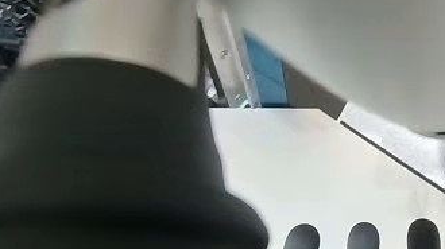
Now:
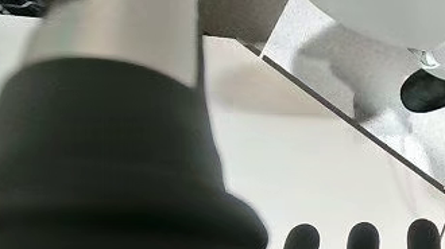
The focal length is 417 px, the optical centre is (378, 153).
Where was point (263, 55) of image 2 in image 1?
[340, 120]
